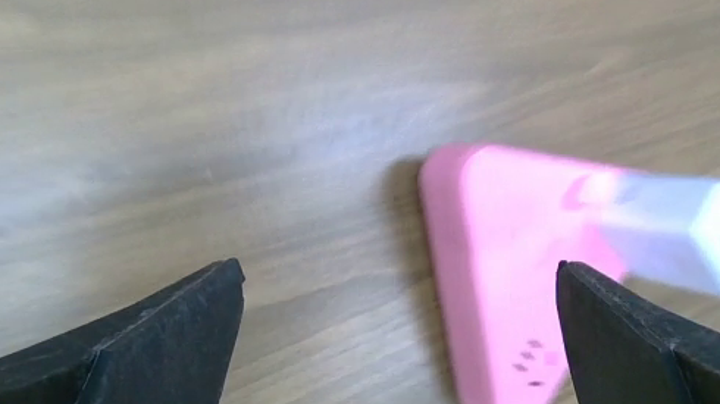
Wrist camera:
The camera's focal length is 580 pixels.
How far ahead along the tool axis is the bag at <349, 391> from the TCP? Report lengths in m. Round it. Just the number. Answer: No bag in view.
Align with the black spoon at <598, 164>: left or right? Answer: Not in the image.
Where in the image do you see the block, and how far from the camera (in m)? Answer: <513, 273>, 0.25 metres
